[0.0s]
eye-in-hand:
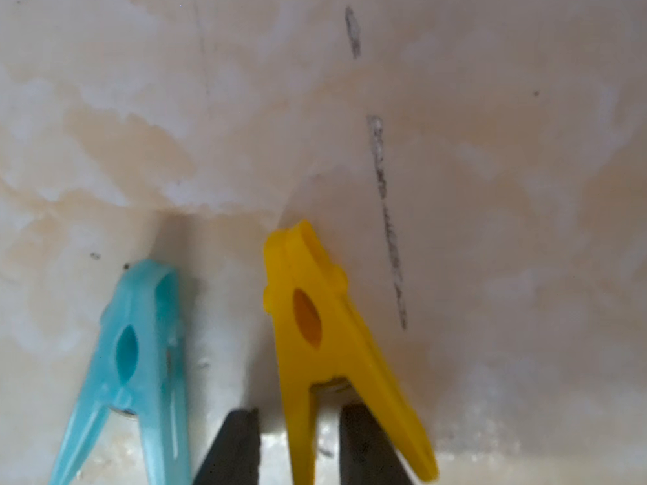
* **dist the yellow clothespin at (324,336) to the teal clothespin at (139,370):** 1.5 inches
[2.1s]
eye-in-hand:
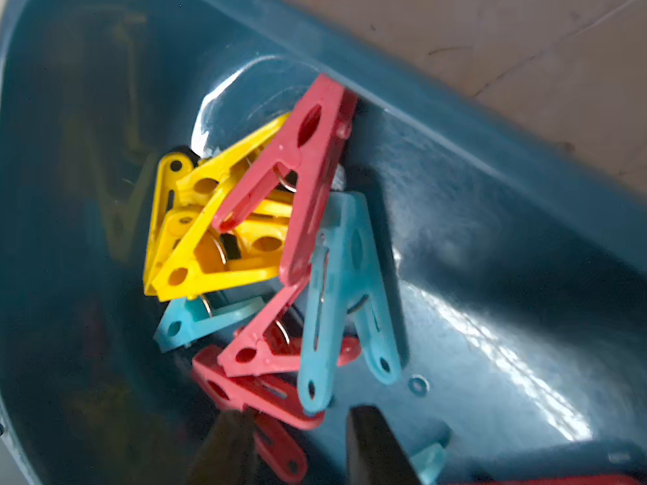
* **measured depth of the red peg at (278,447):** 6.5 inches
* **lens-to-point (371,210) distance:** 5.1 inches
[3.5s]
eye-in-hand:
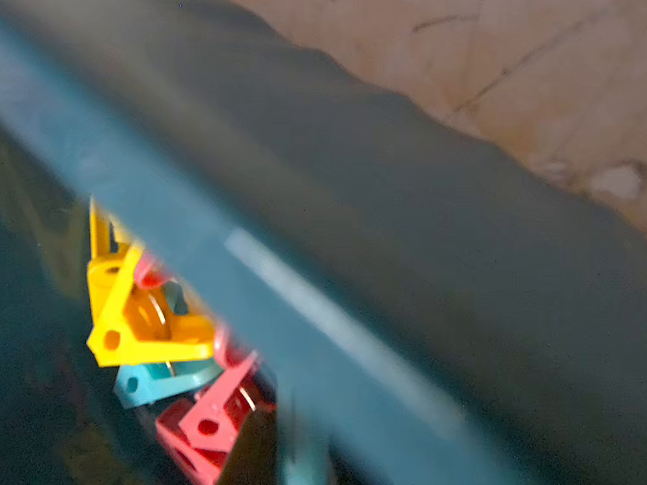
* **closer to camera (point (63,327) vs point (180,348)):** Point (180,348)
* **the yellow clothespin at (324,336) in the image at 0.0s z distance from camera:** 3.3 inches
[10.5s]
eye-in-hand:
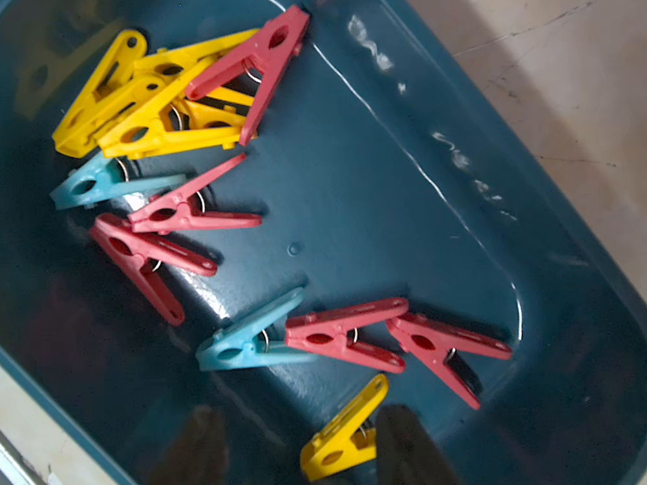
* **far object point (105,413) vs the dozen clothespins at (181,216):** The dozen clothespins at (181,216)
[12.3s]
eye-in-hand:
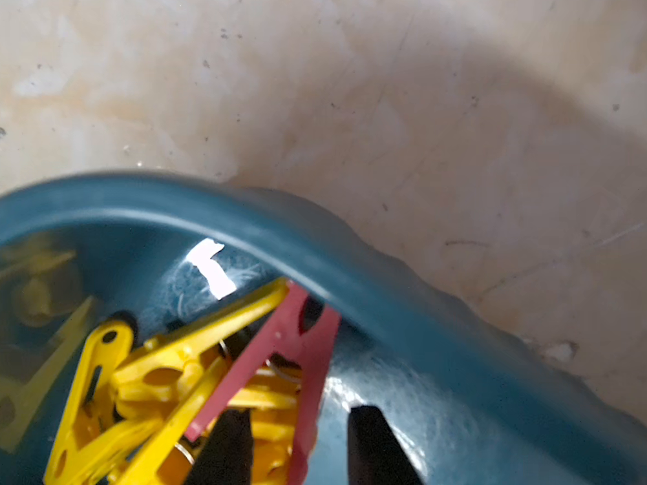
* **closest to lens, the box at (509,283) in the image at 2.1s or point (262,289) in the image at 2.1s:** The box at (509,283) in the image at 2.1s
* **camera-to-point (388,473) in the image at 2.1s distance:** 3.1 inches
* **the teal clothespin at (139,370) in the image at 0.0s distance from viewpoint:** 3.5 inches
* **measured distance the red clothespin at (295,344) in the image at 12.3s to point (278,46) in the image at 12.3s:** 2.7 inches
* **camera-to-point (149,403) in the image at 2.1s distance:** 6.8 inches
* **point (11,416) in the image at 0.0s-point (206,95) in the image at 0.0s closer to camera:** Point (206,95) in the image at 0.0s
